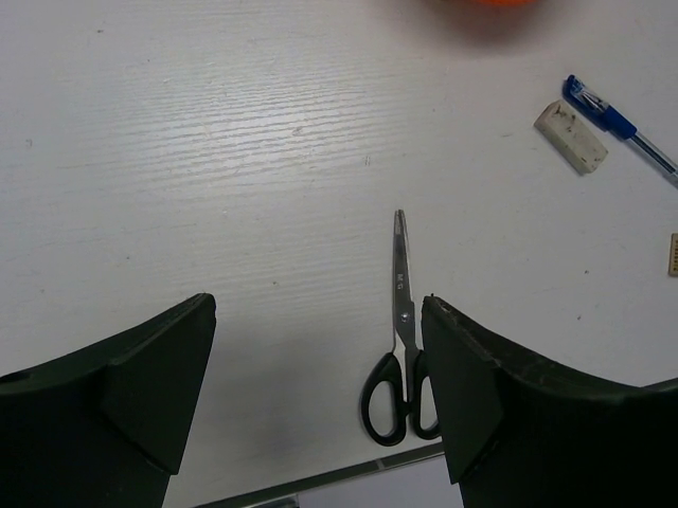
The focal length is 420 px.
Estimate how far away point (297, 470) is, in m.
0.275
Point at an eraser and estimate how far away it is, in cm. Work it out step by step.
Location: (569, 135)
Opposite edges: (558, 150), (585, 124)
Size in pixels = √((585 − 558)² + (150 − 124)²) = 37 px
True size ≈ 2.5 cm
Depth = focal length × true size / size in pixels = 420 × 2.5 / 37 = 28.4 cm
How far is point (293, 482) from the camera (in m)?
0.275
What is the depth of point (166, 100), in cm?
24.4
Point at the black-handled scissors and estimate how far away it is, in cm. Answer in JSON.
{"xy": [399, 339], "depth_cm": 28.2}
